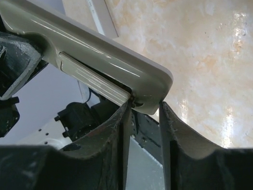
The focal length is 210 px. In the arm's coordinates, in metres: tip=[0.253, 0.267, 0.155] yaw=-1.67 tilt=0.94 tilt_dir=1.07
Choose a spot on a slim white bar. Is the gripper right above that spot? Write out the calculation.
Slim white bar: at (96, 2)
Spot straight below the gripper: (249, 53)
Gap right in the image ≈ -0.318 m
Gap up in the image ≈ 0.002 m
Image right, in the arm's axes = (cos(yaw), sin(yaw)) = (cos(-1.67), sin(-1.67)) = (-0.099, -0.995)
Image up, in the arm's axes = (-sin(yaw), cos(yaw)) = (0.995, -0.099)
Move = gap right × image right + gap up × image up = -0.318 × (-0.099, -0.995) + 0.002 × (0.995, -0.099) = (0.033, 0.316) m
Target = tip + move = (0.253, 0.267) + (0.033, 0.316) = (0.286, 0.583) m
Distance to move = √(0.033² + 0.316²) = 0.318 m
Lined up (within 0.02 m)? 0.318 ≥ 0.02, so no
